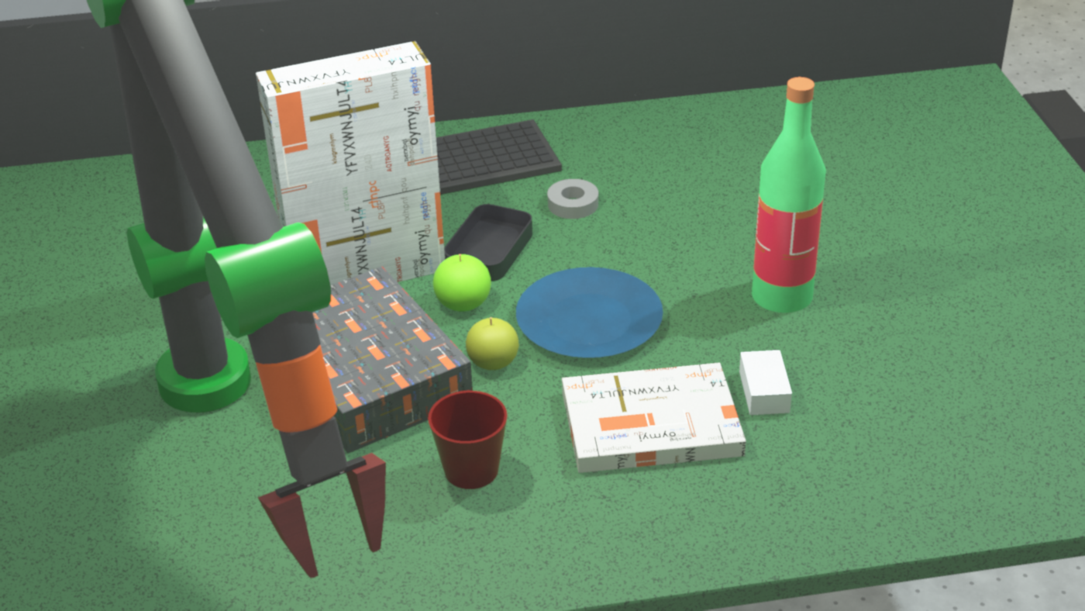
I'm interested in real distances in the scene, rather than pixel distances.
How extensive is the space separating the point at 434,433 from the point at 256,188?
1.218ft

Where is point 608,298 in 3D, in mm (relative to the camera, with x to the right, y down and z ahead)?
(83, -8, 1973)

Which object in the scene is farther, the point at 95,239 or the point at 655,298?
the point at 95,239

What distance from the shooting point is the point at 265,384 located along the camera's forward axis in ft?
4.73

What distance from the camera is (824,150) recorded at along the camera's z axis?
2.24 metres

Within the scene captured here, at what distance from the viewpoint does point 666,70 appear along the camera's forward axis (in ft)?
7.68

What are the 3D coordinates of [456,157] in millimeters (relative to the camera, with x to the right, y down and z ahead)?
(-122, -208, 2218)

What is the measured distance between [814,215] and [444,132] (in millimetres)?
653

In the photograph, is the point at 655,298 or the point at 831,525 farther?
the point at 655,298

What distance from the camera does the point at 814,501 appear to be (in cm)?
168.9

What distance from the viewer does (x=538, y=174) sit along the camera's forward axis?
2204 millimetres

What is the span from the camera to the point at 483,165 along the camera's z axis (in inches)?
86.68

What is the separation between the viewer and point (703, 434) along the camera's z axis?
5.715 feet

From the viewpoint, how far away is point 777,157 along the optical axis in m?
1.84

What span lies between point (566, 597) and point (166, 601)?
406 mm

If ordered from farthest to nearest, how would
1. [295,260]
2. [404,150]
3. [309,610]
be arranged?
[404,150]
[309,610]
[295,260]

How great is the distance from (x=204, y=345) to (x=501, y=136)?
2.091 ft

